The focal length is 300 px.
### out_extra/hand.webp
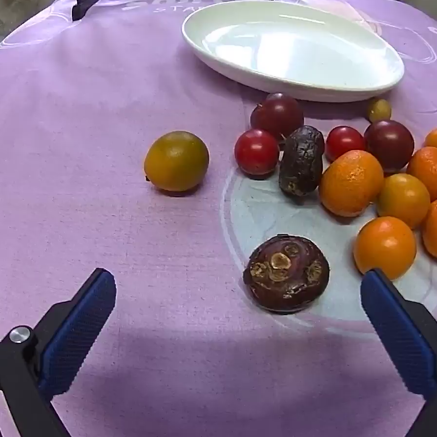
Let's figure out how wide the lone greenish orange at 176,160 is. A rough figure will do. 38 millimeters
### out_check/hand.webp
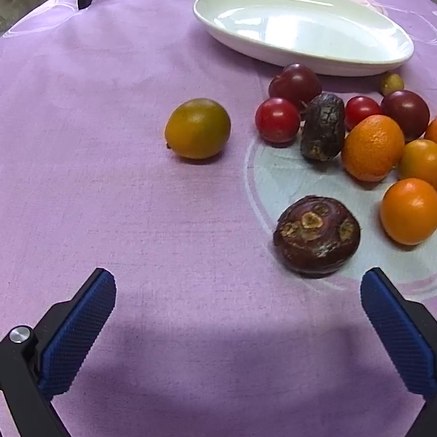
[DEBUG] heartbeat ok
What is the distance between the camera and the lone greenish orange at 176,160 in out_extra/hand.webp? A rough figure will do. 174 millimeters
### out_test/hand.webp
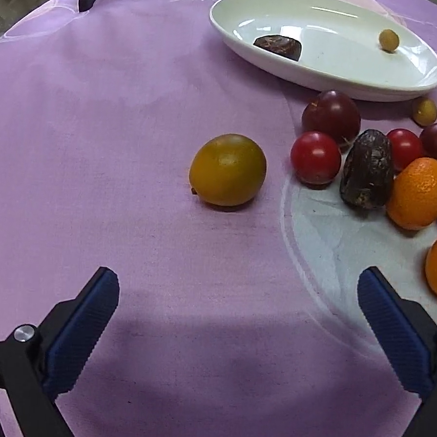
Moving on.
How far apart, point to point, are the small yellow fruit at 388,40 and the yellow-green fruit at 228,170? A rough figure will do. 275 millimeters
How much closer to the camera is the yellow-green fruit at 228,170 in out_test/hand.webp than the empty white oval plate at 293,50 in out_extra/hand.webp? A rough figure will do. 183 millimeters
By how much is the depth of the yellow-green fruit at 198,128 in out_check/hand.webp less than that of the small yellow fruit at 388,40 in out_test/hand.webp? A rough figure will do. 112 millimeters
